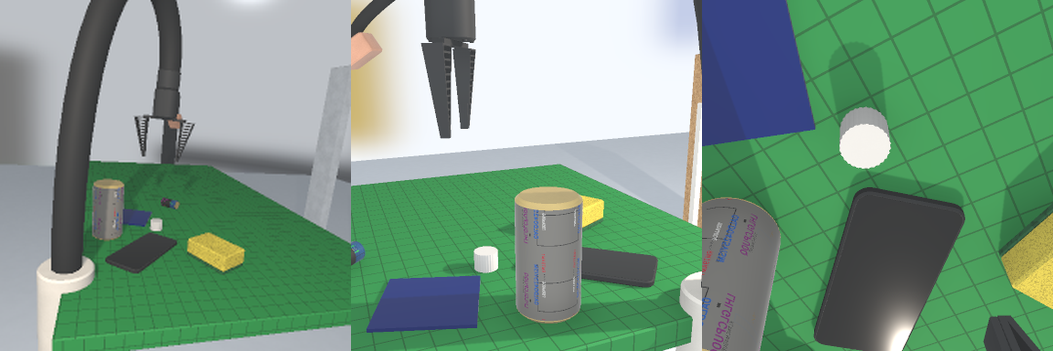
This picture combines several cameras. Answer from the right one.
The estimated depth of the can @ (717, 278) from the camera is 23.5 centimetres.
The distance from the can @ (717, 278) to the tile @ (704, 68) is 11.5 centimetres.
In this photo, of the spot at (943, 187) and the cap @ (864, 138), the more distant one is the spot at (943, 187).
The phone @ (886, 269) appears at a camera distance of 32.9 centimetres.
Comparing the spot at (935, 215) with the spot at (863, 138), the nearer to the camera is the spot at (863, 138).
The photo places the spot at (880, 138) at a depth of 25.5 centimetres.
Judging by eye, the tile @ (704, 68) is 24.6 centimetres from the camera.
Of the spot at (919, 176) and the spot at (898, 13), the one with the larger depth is the spot at (919, 176).
